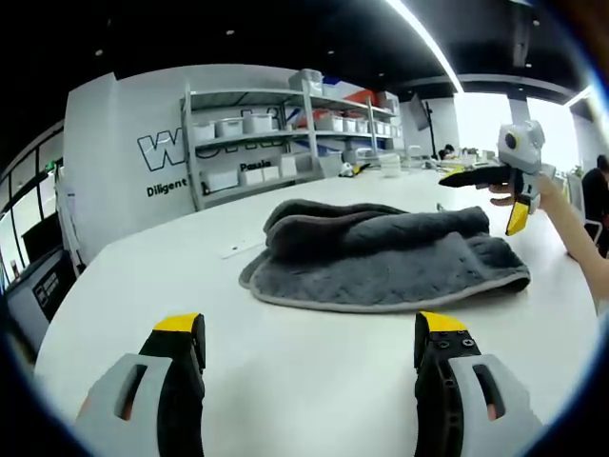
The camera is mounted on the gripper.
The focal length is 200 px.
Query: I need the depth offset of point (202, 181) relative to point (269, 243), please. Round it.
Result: 6 feet
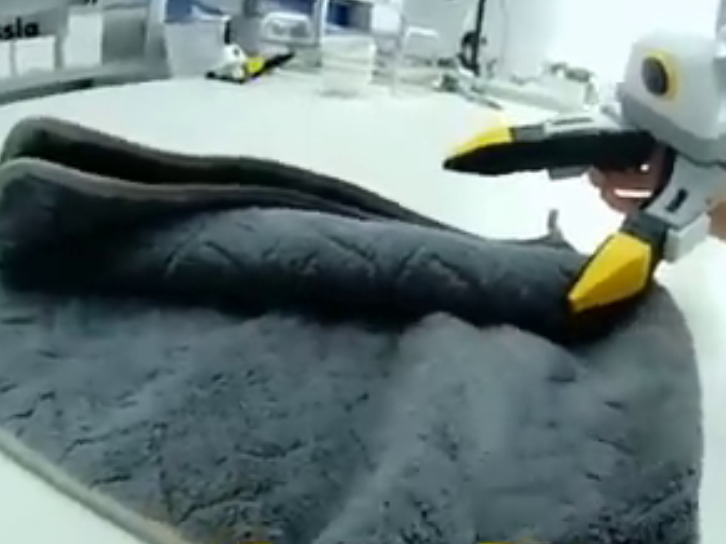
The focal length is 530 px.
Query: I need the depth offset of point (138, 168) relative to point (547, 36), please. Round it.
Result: -17 feet
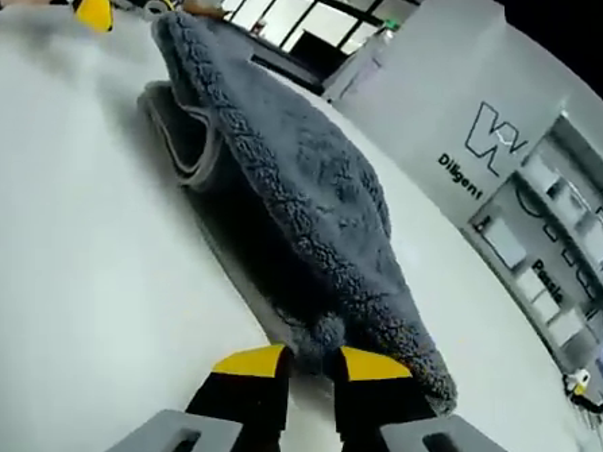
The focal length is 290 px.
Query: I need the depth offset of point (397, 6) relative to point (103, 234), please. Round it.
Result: 8 feet
